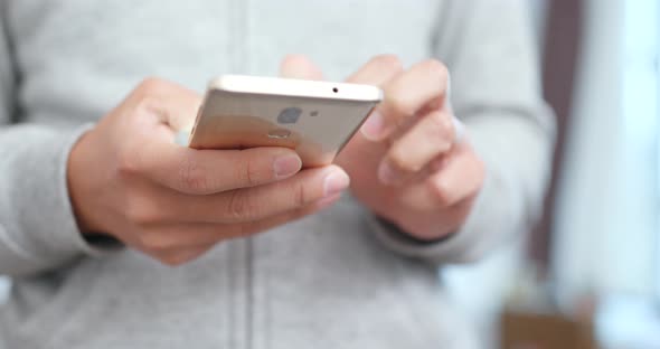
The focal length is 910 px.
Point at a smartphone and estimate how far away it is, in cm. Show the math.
Position in the image: (282, 115)
Edge pixels: (197, 115), (380, 100)
Span in pixels = sqrt((380 - 197)**2 + (115 - 100)**2) = 184 px
Real span ~ 7.6 cm
Depth = focal length * real span / span in pixels = 910 * 7.6 / 184 = 37.6 cm
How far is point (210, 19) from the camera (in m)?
0.544
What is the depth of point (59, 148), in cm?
46.5
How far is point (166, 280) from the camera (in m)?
0.516
